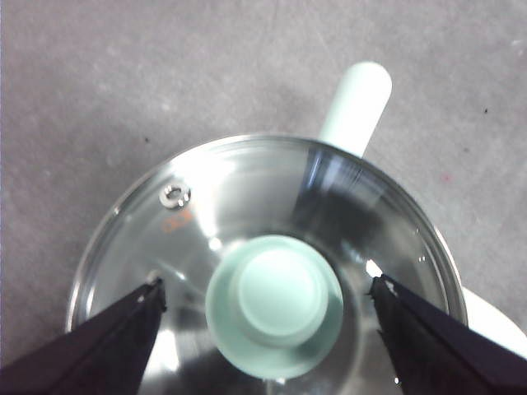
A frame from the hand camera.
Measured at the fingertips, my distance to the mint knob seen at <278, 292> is 0.4 in.
